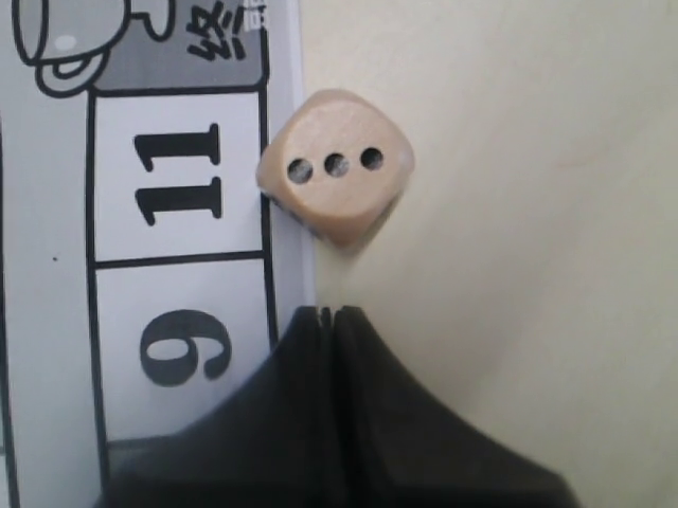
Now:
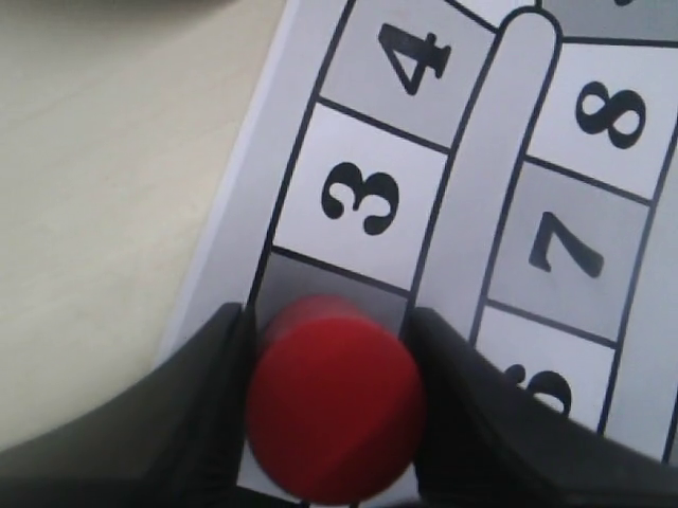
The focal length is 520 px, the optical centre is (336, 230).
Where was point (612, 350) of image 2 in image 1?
[1, 461]
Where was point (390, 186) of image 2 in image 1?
out of view
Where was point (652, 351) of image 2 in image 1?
[50, 443]
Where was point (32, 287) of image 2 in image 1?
out of view
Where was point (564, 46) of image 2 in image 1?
out of view
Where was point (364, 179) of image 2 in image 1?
out of view
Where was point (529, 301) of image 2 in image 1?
out of view
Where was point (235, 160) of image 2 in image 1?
out of view
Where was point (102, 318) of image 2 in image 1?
out of view
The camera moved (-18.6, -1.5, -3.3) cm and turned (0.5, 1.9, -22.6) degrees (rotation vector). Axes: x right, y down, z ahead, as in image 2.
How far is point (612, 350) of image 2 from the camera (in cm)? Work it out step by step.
In image 1: (1, 461)
Lens distortion: small
Corrected for the turn = (1, 461) rotated by (-0.5, -1.9, 22.6) degrees = (-91, 318)
Parallax in x = -91 − 612 = -703 px
Pixels from centre = -91 − 336 = -427 px
Depth = (focal length × move right − pixels from centre × move ahead) ÷ parallax = (520 × (-18.6) − (-427) × (-3.3)) ÷ (-703) = (-9672 − 1409.1) ÷ (-703) = -11081.1 ÷ (-703) = 15.8 cm
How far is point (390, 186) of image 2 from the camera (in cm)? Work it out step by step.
In image 1: out of view, so can't triangulate
Depth by eye ≈ 15.5 cm
